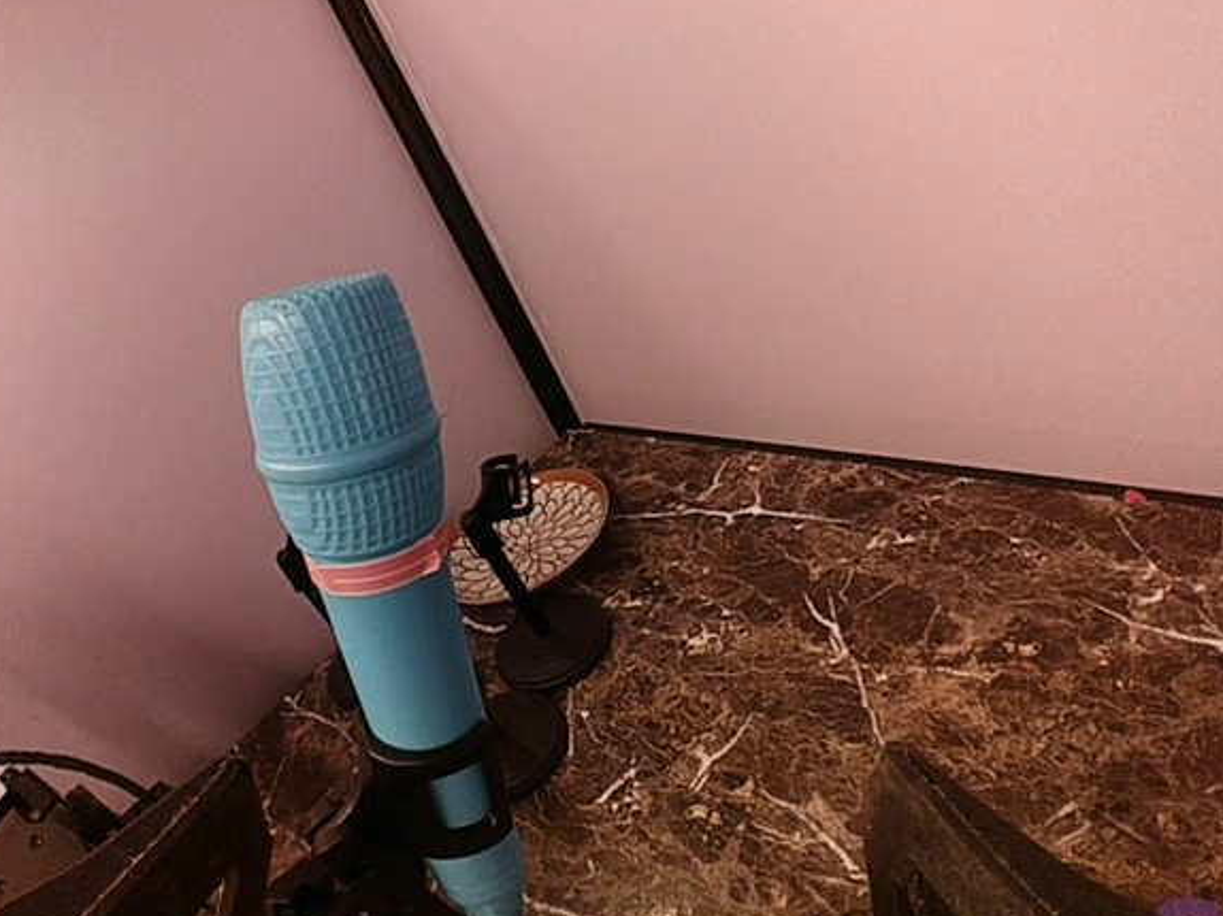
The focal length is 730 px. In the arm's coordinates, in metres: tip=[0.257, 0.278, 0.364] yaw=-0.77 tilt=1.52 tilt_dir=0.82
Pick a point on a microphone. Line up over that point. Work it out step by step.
Microphone: at (344, 418)
Where the gripper would land: below the image
Error right in the image ≈ -0.035 m
Error up in the image ≈ 0.076 m
Image right, in the arm's axes = (cos(yaw), sin(yaw)) = (cos(-0.77), sin(-0.77)) = (0.718, -0.696)
Image up, in the arm's axes = (-sin(yaw), cos(yaw)) = (0.696, 0.718)
Move = error right · image right + error up · image up = -0.035 · (0.718, -0.696) + 0.076 · (0.696, 0.718) = (0.028, 0.079) m
Target = tip + move = (0.257, 0.278) + (0.028, 0.079) = (0.285, 0.357) m
Length of the move = √(0.028² + 0.079²) = 0.084 m
Already lined up (within 0.02 m)? 0.084 ≥ 0.02, so no
